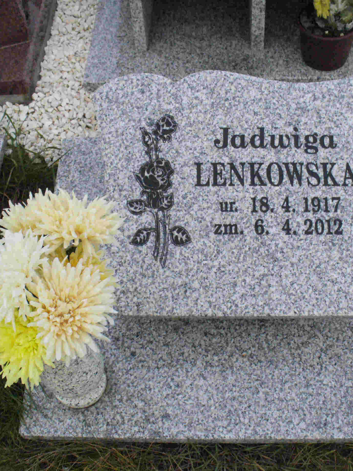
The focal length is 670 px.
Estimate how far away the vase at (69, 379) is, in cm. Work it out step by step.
Edges: (41, 380), (106, 380)
Real span ≈ 12.6 cm
Span in pixels = 106 - 41 = 65 px
Distance = focal length · real span / span in pixels = 670 · 12.6 / 65 = 129.9 cm
